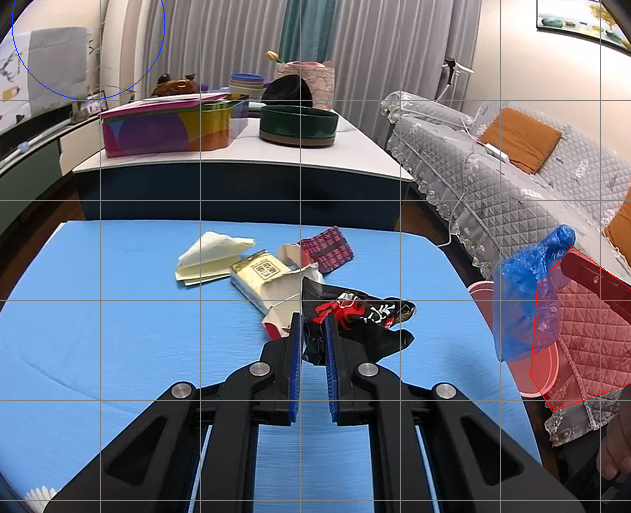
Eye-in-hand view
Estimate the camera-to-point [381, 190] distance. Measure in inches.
14.6
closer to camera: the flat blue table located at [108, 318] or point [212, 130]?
flat blue table located at [108, 318]
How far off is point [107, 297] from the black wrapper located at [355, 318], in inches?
11.4
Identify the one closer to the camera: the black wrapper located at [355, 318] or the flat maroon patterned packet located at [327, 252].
black wrapper
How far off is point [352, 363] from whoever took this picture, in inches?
3.3
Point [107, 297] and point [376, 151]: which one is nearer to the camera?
point [107, 297]
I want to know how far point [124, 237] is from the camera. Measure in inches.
12.2
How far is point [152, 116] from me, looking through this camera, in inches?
11.1
